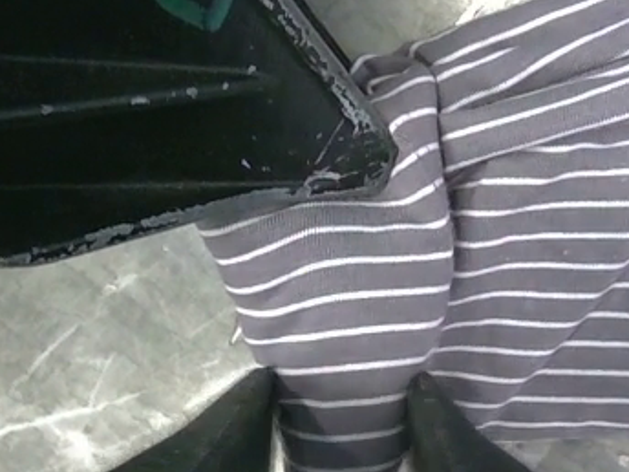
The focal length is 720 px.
### In this photo, does the spot at pixel (222, 355) lie less than 9.6 cm from the point the shot was taken from?
nope

### In this photo, does the spot at pixel (271, 310) lie less than 30 cm from the point the shot was taken from?
yep

### In this photo, does the spot at pixel (302, 397) lie less than 20 cm from the point the shot was taken from?
yep

### In this photo, does the spot at pixel (161, 394) lie less than 40 cm from the point the shot was taken from?
yep

### In this photo, does the spot at pixel (244, 429) lie less than 20 cm from the point the shot was taken from?
yep

### In this photo, does the spot at pixel (37, 238) lie less than 20 cm from the point the shot was taken from?
yep

### If I'm looking through this camera, how far away is the spot at pixel (17, 370)?
approx. 20.5 cm

